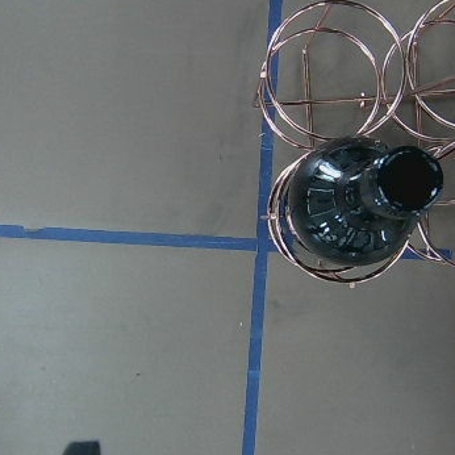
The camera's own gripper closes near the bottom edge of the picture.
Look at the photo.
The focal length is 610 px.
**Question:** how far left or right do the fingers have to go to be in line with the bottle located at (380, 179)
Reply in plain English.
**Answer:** The TCP must translate sideways to align with the bottle located at (380, 179), by 42 millimeters to the right.

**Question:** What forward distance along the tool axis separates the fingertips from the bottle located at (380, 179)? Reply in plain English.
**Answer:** For the fingertips to be even with the bottle located at (380, 179), the arm must advance 77 millimeters.

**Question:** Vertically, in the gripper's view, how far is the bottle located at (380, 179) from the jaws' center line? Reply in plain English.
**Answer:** To line the gripper up with the bottle located at (380, 179) in its own frame, it must move 70 millimeters up.

